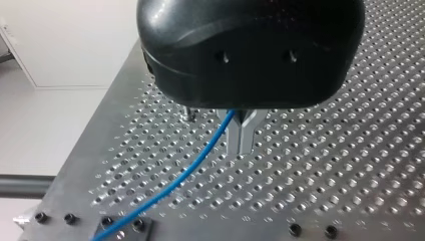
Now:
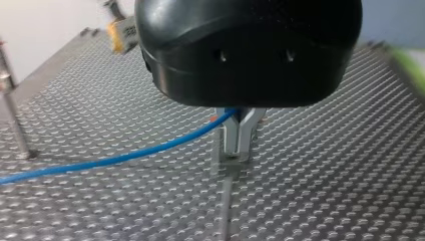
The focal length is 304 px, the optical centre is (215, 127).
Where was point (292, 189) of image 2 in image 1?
out of view
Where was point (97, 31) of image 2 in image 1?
out of view
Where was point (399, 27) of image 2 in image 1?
out of view
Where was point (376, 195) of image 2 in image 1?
out of view
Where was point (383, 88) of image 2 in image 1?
out of view
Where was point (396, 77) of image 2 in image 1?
out of view
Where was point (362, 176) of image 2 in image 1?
out of view
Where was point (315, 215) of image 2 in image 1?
out of view
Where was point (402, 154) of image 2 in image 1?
out of view
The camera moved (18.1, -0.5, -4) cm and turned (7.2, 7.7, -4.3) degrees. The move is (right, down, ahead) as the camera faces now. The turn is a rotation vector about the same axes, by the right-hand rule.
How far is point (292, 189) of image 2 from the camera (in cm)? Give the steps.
Same point in image 1: out of view, so can't triangulate
Depth by eye ~ 39.4 cm
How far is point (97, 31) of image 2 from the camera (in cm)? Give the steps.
Same point in image 1: out of view, so can't triangulate
Depth by eye ~ 81.3 cm
